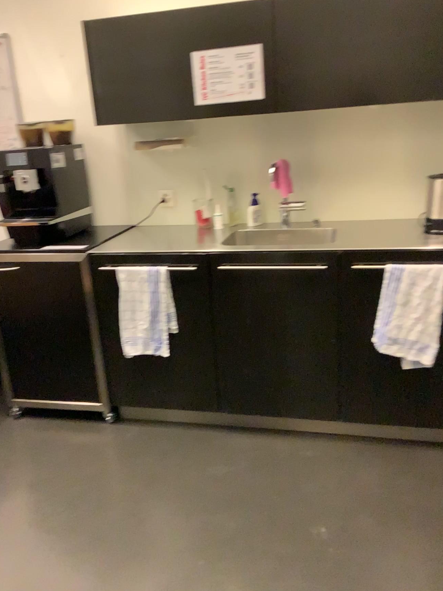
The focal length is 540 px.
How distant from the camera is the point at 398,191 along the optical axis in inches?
104

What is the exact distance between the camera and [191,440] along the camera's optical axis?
8.39 feet

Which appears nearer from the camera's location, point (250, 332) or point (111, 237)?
point (250, 332)

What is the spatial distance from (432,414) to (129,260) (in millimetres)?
1460

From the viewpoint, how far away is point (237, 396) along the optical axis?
2.52 meters

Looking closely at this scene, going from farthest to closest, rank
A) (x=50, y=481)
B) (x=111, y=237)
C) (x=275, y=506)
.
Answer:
(x=111, y=237)
(x=50, y=481)
(x=275, y=506)

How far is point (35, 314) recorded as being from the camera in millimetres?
2655

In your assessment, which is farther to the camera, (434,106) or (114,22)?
(434,106)

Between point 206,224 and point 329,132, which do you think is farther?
point 206,224

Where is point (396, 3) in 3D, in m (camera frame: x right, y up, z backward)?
(0.68, 1.13, -2.10)

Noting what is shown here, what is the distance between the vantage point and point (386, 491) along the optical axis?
2137mm

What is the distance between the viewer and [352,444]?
246 centimetres

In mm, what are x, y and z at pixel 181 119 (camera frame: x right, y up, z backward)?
(-190, 828, -2542)

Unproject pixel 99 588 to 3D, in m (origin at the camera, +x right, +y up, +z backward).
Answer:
(-0.40, -0.95, -1.77)

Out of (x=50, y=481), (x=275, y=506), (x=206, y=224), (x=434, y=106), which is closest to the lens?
(x=275, y=506)

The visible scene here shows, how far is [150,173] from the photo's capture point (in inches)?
114

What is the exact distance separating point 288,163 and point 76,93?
119 centimetres

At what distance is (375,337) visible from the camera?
2221mm

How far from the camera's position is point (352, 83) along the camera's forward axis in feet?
7.30

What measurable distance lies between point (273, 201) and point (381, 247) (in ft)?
1.92

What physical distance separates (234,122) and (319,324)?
1135 mm

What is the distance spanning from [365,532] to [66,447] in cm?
139

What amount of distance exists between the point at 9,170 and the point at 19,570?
1766mm
